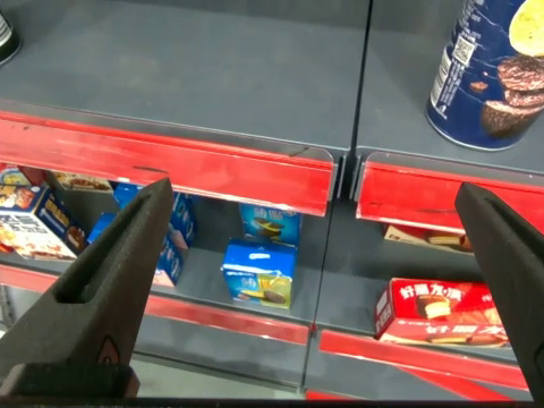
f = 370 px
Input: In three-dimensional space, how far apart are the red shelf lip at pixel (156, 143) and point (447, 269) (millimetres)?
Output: ~518 mm.
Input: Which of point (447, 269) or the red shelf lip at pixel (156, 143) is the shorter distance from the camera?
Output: The red shelf lip at pixel (156, 143).
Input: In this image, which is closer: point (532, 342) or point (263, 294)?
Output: Point (532, 342).
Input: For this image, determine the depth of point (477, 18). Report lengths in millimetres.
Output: ~176 mm.
